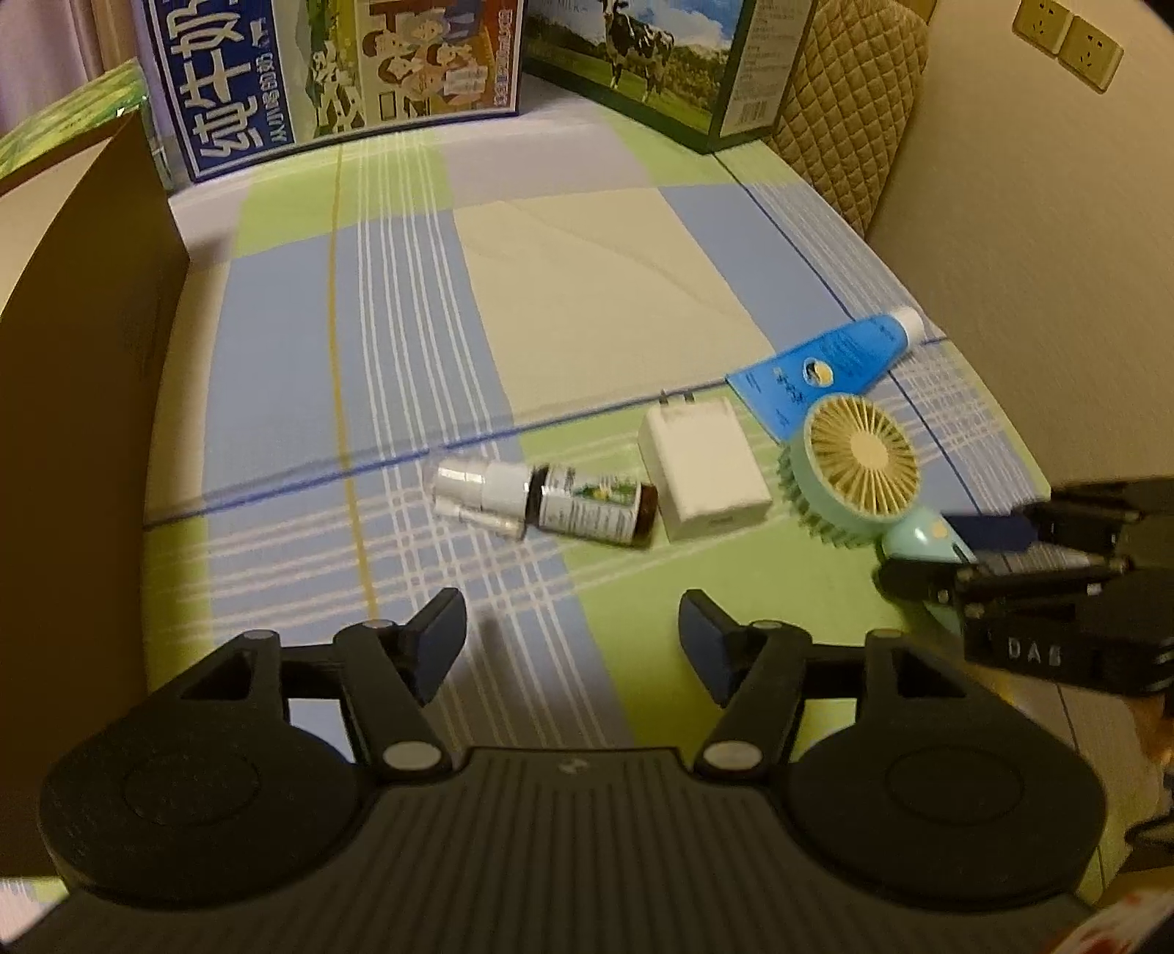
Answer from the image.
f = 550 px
If the column index for the small spray bottle at (556,498) were accidentally copied from the blue tube, would it be too large or too small, with columns numbered left to right?
too large
If only the right half of the picture were blacked out, would the blue tube be mostly blacked out too?
yes
